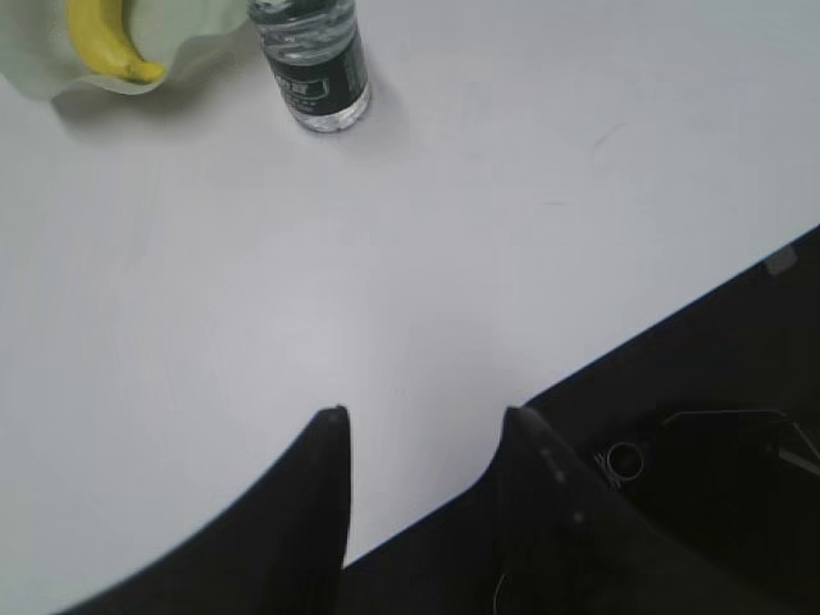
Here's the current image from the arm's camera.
1. How would the gripper need to translate, in its own coordinates, for its tips to touch the bottle located at (x=309, y=37)? Round it. Spell it out.
left two inches, up three inches, forward eleven inches
2. Which way should you move, and how far in each direction, so you point directly at the banana located at (x=100, y=41)? Round it. Spell it out.
left eight inches, up three inches
3. The banana located at (x=100, y=41): how far in front of the fingers, along the direction the hand points? Round it. Spell it out.
fourteen inches
